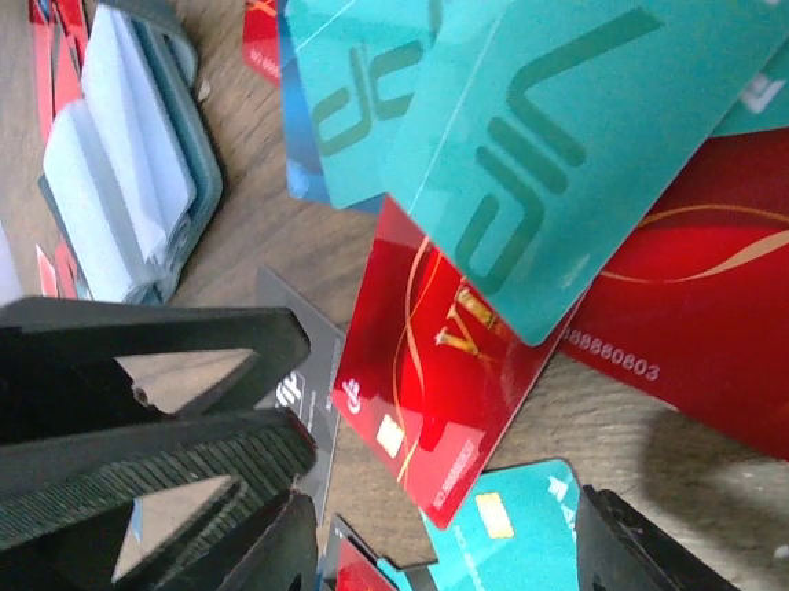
A person stands in front of the camera, facing it. Which of their hands, right or left, is farther from the teal card at pixel (x=545, y=131)?
A: left B: right
-> B
Which image half, right or left, should the arm drop a lid in so it shares a side with the teal card at pixel (x=545, y=131)?
A: left B: right
-> B
